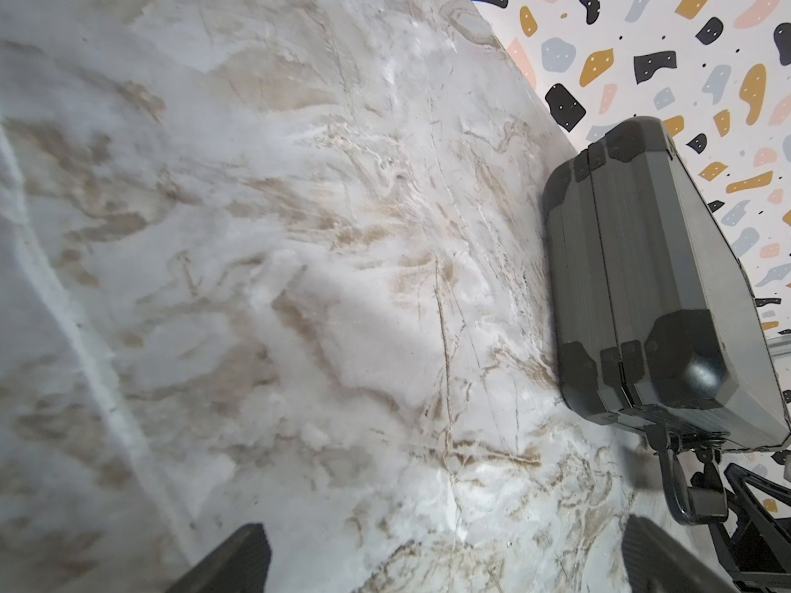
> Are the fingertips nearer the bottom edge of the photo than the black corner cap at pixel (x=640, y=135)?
yes
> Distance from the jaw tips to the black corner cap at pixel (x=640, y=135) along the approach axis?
roughly 9.3 inches
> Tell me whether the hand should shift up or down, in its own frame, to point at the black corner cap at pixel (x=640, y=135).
up
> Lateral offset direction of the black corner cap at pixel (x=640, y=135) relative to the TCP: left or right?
right
